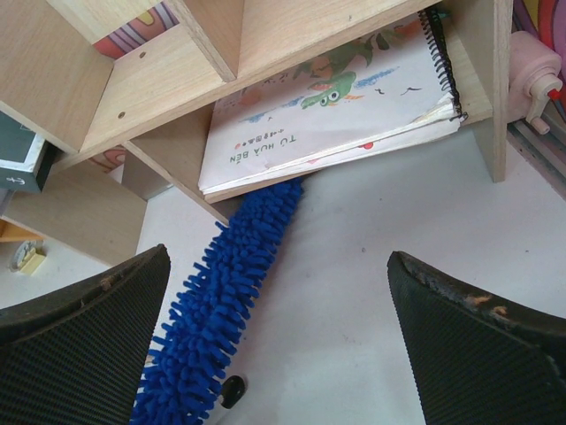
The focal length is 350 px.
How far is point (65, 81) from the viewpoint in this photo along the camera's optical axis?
351mm

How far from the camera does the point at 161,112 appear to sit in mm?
305

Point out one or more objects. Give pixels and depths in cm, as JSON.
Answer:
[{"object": "spiral-bound picture book", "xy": [327, 106], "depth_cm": 37.1}, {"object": "duster", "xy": [231, 293], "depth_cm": 37.7}]

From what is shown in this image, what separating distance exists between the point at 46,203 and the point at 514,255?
597 mm

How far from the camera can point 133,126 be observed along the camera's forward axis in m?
0.319

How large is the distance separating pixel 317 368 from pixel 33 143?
36.6 centimetres

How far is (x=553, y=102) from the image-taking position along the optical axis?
1.281ft

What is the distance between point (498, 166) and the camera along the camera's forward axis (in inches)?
14.48

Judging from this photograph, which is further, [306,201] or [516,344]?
[306,201]

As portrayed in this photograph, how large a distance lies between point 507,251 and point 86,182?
59.6 centimetres

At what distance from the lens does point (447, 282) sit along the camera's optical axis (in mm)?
105

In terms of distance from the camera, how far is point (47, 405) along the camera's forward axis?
0.247 feet

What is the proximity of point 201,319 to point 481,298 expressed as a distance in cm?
32.2

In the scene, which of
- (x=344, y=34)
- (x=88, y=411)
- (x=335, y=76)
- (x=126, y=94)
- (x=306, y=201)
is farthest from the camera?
(x=306, y=201)

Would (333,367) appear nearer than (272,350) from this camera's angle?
Yes

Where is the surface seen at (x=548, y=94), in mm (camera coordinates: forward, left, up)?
(368, -283, 129)

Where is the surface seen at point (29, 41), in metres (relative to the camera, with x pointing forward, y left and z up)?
(0.326, 0.237, 0.164)

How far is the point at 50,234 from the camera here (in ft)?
1.629
